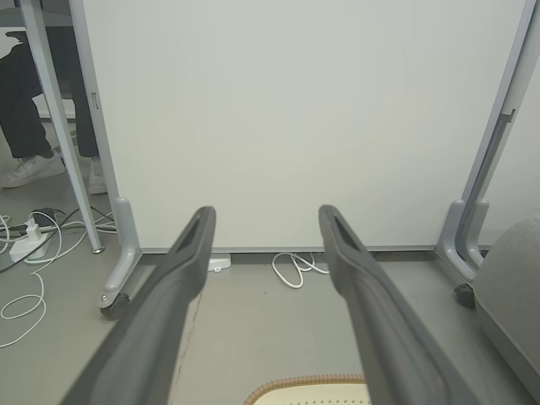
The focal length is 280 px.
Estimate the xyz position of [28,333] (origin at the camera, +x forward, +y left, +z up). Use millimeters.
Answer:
(655, 580, -316)

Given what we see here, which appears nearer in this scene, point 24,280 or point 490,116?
point 490,116

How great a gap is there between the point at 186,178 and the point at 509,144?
89.2 centimetres

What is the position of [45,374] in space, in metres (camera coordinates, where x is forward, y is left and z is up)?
(0.572, 0.472, -0.363)

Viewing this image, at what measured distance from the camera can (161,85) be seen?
62.8 cm

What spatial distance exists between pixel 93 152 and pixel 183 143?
91.1 centimetres

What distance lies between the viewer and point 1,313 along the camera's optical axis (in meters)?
0.70

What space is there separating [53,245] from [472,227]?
1.39 metres

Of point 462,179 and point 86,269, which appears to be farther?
point 86,269

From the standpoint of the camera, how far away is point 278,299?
772 mm

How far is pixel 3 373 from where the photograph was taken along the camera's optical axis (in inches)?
22.29

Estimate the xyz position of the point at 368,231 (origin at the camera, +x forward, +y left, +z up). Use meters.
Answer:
(0.842, -0.303, -0.088)

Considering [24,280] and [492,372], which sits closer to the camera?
[492,372]

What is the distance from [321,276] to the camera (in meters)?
0.86

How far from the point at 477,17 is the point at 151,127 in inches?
31.60

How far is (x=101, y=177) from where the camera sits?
138.4 cm

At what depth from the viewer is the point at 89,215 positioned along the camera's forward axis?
90.0 centimetres

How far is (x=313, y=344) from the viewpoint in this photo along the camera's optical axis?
0.65 m

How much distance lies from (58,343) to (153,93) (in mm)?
621

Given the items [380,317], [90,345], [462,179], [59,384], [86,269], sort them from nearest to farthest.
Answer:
[380,317] → [59,384] → [90,345] → [462,179] → [86,269]

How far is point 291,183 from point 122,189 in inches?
17.90

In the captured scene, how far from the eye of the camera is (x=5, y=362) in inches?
23.14

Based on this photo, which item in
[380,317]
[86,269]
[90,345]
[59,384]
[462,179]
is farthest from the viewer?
[86,269]
